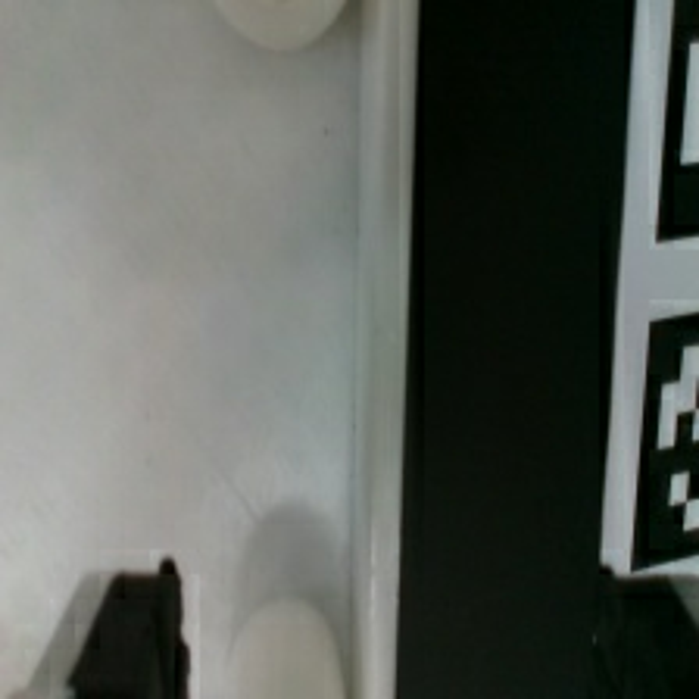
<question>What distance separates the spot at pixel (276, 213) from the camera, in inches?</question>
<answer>about 4.8 inches</answer>
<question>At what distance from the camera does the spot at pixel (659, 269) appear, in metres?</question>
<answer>about 0.142 metres</answer>
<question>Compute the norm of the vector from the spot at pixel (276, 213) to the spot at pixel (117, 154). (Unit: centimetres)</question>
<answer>about 3.7 centimetres</answer>
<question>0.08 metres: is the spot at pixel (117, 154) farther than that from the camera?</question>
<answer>yes</answer>
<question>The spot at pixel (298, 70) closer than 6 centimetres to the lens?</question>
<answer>no</answer>
